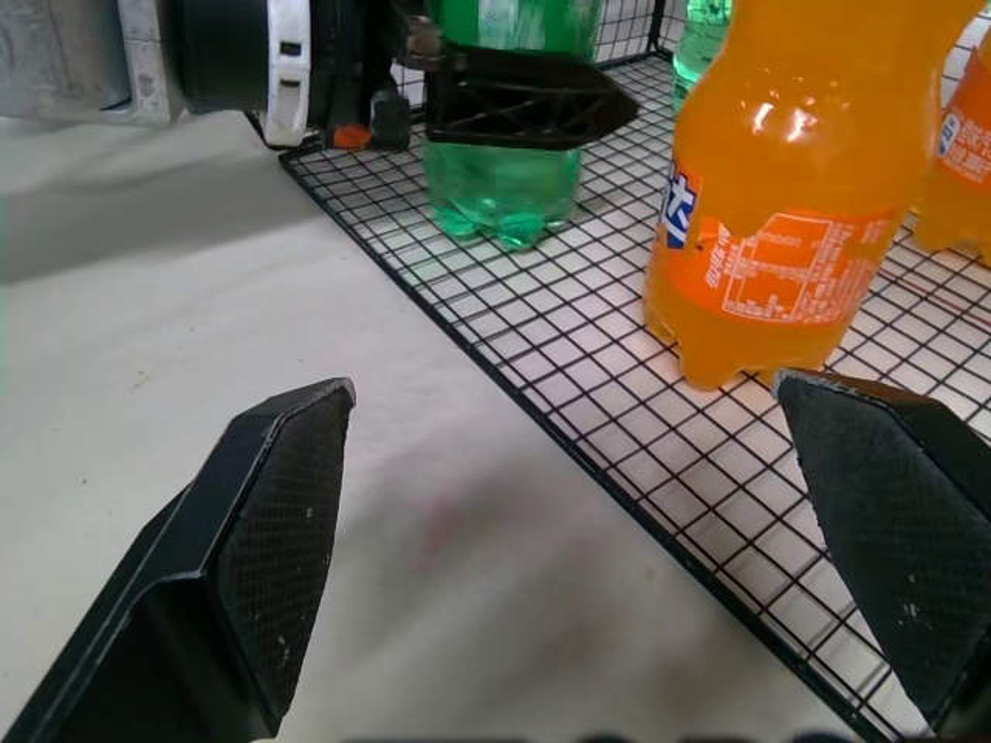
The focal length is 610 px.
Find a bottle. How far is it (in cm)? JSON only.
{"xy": [807, 130], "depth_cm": 14.0}
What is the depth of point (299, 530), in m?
0.078
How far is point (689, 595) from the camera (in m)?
0.145
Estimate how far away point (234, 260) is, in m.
0.232
